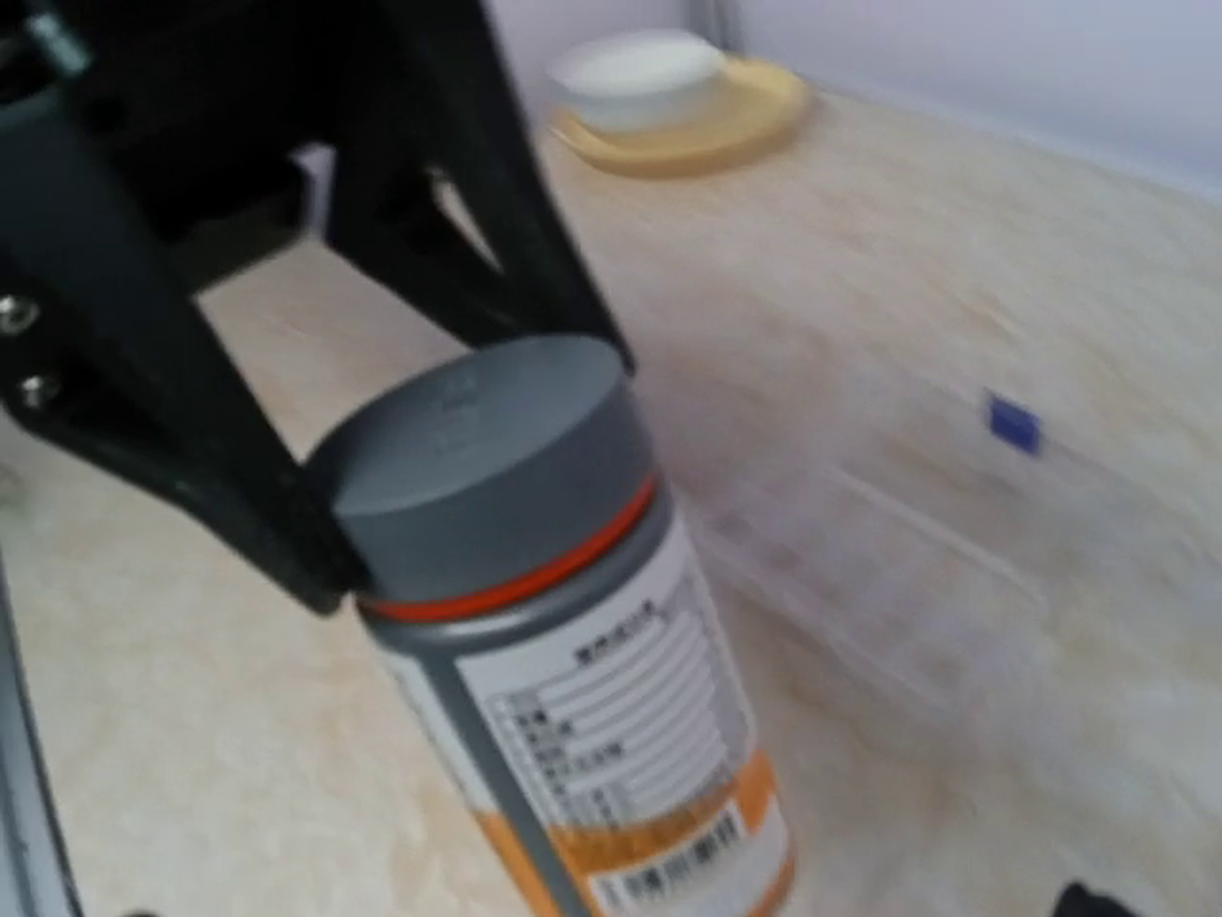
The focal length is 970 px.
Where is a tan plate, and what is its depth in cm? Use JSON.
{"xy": [745, 125], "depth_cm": 70.8}
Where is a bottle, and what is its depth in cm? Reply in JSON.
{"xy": [583, 667], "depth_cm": 12.9}
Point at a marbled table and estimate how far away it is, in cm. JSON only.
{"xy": [210, 765], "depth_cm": 34.8}
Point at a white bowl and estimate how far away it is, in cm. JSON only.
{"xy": [640, 77], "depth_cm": 70.5}
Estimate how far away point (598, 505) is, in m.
0.126
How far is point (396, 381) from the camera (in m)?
0.538
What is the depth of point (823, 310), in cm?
51.8
